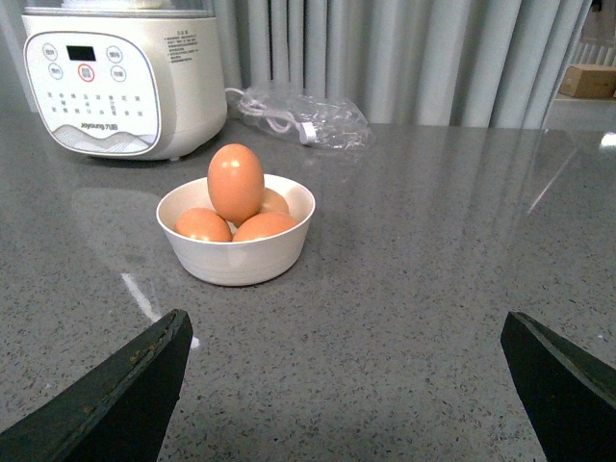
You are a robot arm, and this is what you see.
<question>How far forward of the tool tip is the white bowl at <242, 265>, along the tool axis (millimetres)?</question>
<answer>About 140 mm, forward only.</answer>
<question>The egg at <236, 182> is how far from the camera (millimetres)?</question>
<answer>About 276 mm from the camera.</answer>
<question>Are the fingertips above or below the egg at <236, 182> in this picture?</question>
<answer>The fingertips appear below the egg at <236, 182> in the picture.</answer>
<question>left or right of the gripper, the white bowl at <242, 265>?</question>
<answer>Going by the photo, left.</answer>
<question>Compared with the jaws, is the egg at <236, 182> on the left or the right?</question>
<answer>Pretty sure it's left.</answer>
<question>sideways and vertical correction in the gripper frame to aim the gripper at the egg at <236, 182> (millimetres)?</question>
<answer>The alignment correction needed for the egg at <236, 182> in gripper coordinates is 61 mm to the left and 35 mm down.</answer>
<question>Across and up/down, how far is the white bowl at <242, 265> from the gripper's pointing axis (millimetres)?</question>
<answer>Shift 54 mm to the left and 78 mm down.</answer>
